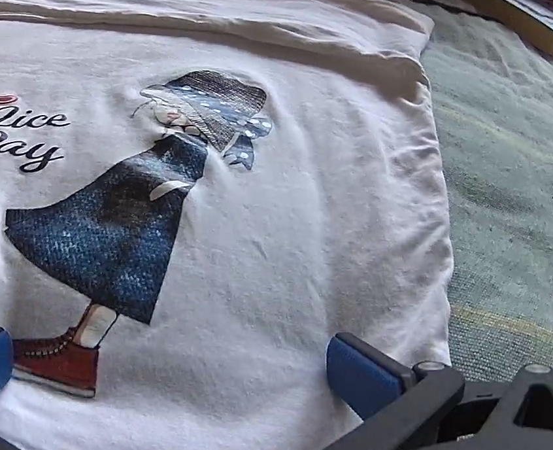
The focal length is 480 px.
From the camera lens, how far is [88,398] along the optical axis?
12.1 centimetres

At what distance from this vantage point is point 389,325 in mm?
154

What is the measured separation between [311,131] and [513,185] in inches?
4.42

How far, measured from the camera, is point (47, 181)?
178 mm

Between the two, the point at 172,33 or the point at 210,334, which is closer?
the point at 210,334

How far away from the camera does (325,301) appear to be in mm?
158

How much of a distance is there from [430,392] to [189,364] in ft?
0.240

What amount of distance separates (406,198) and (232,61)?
0.134m

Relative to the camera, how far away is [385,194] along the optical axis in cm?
20.0

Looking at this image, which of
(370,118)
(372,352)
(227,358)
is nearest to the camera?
(372,352)

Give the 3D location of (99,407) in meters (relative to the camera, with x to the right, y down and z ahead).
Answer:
(-0.047, 0.051, 0.120)

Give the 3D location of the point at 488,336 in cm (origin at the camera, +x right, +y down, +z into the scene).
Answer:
(7.8, 3.9, 16.1)

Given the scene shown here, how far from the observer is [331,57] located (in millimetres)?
288

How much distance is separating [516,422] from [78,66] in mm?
268

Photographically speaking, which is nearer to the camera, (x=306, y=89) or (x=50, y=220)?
(x=50, y=220)

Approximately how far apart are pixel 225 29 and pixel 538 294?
0.783ft

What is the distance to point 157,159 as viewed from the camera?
0.637 ft

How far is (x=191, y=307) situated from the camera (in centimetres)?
14.8

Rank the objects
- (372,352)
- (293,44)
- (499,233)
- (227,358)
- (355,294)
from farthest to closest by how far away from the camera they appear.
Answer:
(293,44), (499,233), (355,294), (227,358), (372,352)

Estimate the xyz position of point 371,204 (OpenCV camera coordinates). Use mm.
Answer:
(39, -8, 194)

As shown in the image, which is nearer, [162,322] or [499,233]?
[162,322]

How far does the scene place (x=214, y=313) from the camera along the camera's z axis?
0.148m
